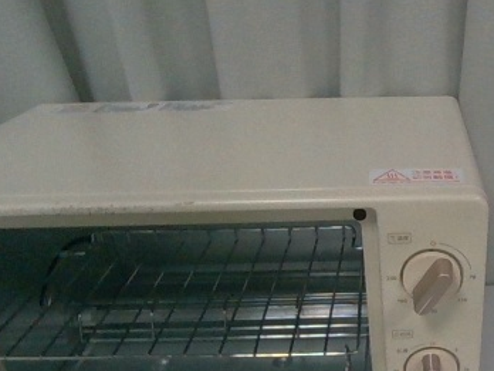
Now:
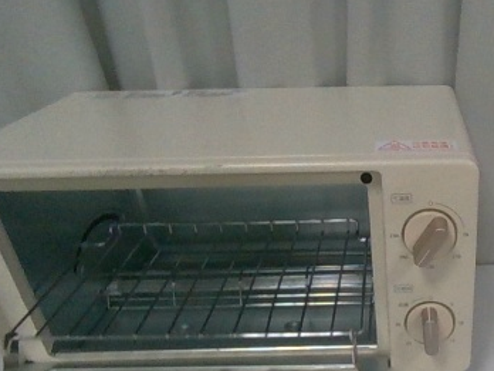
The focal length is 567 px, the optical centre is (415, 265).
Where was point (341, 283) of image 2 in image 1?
[333, 313]
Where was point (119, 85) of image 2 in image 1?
[89, 93]
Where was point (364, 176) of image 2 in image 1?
[357, 213]
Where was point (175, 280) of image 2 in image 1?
[149, 309]
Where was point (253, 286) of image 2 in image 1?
[235, 316]
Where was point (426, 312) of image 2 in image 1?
[428, 359]
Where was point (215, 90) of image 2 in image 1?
[194, 100]
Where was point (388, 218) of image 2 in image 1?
[384, 259]
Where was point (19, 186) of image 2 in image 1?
out of view
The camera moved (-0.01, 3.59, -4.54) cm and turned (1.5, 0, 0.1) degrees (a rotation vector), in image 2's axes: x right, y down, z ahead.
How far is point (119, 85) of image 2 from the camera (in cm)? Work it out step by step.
In image 1: (89, 93)
Lens distortion: small
With the camera's turn undone = (89, 93) rotated by (-1.5, 0, -0.1) degrees = (91, 110)
Parallax in x = 91 - 119 = -28 px
Pixels from centre = 91 - 415 = -324 px
Depth = (focal length * move right - pixels from centre * move ahead) / parallax = (567 * (-0.01) - (-324) * (-4.54)) / (-28) = (-5.67 - 1470.96) / (-28) = -1476.63 / (-28) = 52.7 cm
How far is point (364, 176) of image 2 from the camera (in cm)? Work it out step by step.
In image 1: (357, 213)
Lens distortion: small
With the camera's turn undone = (357, 213) rotated by (-1.5, 0, -0.1) degrees = (357, 228)
Parallax in y = 228 - 176 = 52 px
Pixels from centre = 228 - 265 = -37 px
Depth = (focal length * move down - pixels from centre * move ahead) / parallax = (567 * 3.59 - (-37) * (-4.54)) / 52 = (2035.53 - 167.98) / 52 = 1867.55 / 52 = 35.9 cm
